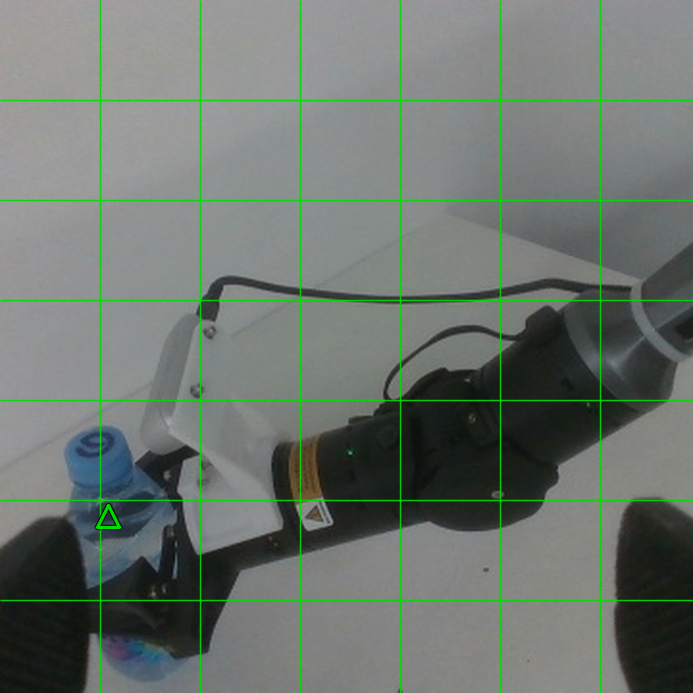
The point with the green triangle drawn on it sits 43.7 centimeters from the camera.
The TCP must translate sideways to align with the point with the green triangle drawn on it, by 11.3 centimeters to the left.
